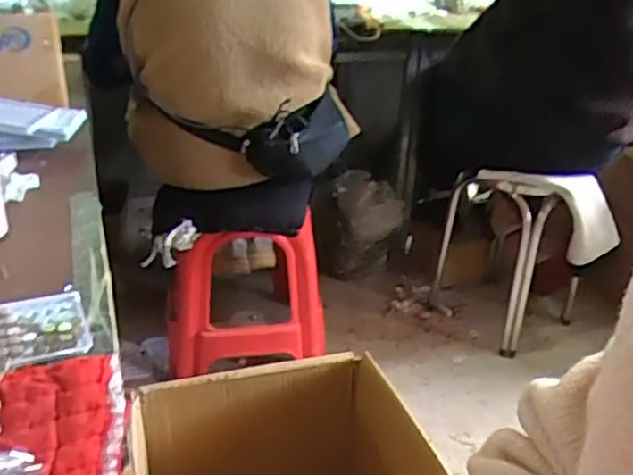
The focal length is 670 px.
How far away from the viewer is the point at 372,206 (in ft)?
6.701

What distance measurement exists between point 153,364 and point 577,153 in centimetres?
114.8

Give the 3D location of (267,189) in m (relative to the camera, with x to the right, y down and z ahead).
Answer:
(-0.107, -0.104, 1.455)

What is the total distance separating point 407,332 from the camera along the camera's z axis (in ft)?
6.146

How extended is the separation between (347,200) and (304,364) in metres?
1.227

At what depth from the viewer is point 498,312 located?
6.216ft

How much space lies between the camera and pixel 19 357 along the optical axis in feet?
1.751

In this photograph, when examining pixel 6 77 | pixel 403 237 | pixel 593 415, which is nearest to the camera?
pixel 593 415

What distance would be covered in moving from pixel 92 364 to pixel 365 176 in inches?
68.29

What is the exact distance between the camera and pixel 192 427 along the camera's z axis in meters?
0.889

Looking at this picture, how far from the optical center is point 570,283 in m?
1.922

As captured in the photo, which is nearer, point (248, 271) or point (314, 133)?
point (314, 133)

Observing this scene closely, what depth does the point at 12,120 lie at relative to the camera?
925 mm

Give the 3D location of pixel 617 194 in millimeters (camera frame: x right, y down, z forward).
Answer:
(769, -111, 1711)

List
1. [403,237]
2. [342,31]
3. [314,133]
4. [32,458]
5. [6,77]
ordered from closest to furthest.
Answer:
[32,458] → [6,77] → [314,133] → [342,31] → [403,237]

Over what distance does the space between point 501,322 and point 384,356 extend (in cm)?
36.1

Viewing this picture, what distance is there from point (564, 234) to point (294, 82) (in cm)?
98.1

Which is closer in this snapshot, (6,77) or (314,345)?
(6,77)

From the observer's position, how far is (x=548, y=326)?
1.853m

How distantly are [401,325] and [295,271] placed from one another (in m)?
0.507

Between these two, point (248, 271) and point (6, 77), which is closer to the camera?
point (6, 77)

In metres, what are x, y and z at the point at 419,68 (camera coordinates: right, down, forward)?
(0.312, -0.515, 2.033)

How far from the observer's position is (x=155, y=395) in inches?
33.34
